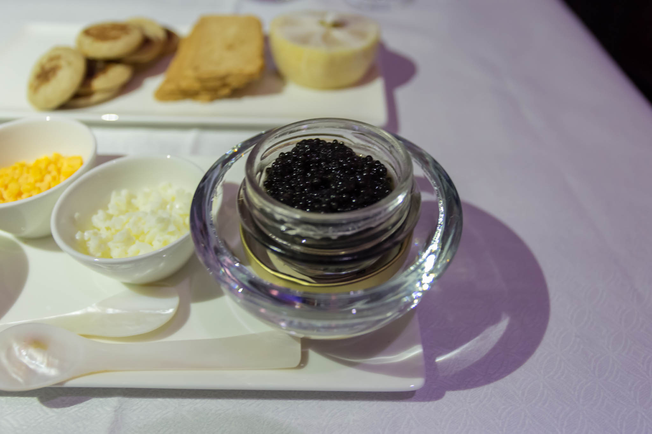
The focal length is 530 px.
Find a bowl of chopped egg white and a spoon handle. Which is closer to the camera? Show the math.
Bowl of chopped egg white: at (129, 217), depth ~ 20.9 cm
Spoon handle: at (199, 354), depth ~ 18.1 cm
Depths: 18.1 < 20.9
Closer: spoon handle
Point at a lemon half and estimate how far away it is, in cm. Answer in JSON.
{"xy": [324, 47], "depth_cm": 31.3}
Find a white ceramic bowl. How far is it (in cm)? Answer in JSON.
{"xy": [100, 198], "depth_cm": 21.9}
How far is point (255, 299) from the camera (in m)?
0.17
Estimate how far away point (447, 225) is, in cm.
18.5
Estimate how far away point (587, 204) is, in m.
0.26
